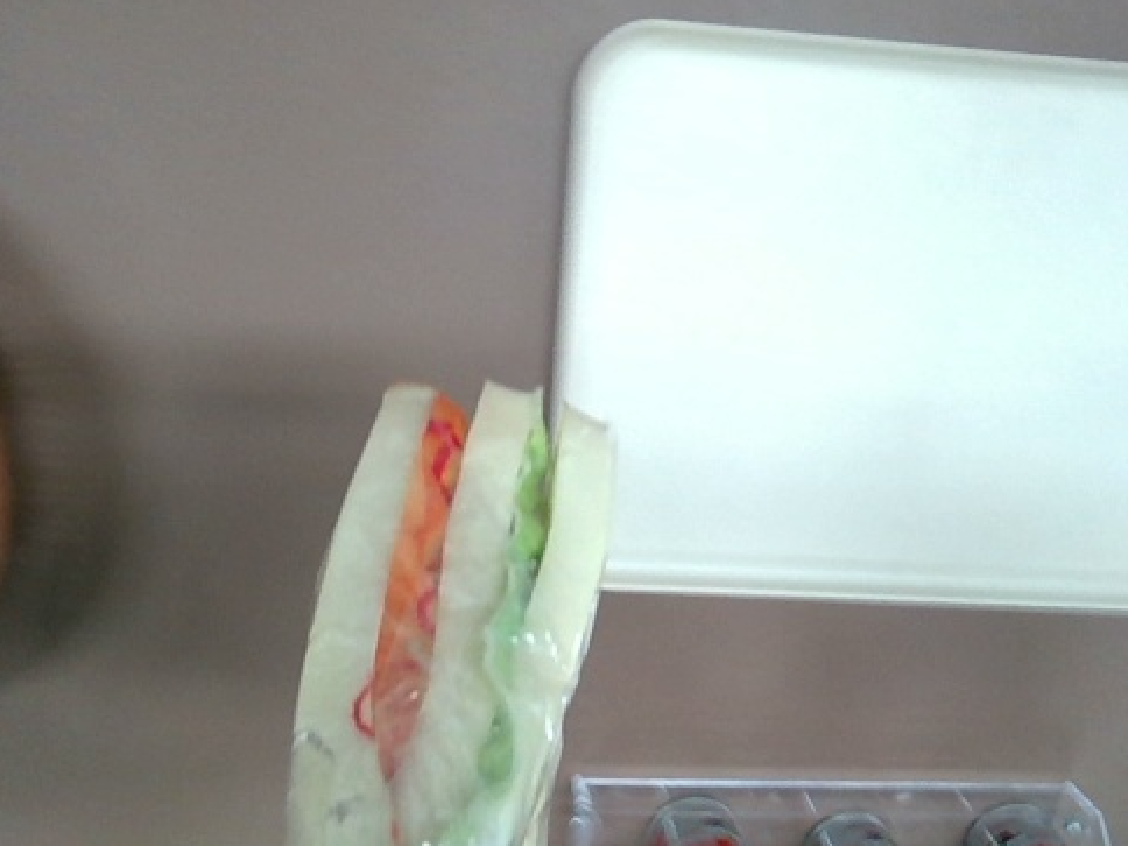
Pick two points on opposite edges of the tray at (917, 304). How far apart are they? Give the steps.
Physical size ≈ 27.4 cm
Opposite edges: (911, 601), (935, 47)
Apparent size = sqrt((935 - 911)^2 + (601 - 47)^2) = 555 px
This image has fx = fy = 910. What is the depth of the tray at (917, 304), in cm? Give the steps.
Depth = focal length * physical size / apparent size = 910 * 27.4 / 555 = 44.9 cm
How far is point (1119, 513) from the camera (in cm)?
48.7
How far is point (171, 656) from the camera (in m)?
0.49
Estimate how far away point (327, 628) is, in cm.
14.5
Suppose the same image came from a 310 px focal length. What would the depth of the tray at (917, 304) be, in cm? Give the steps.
Depth = focal length * physical size / apparent size = 310 * 27.4 / 555 = 15.3 cm
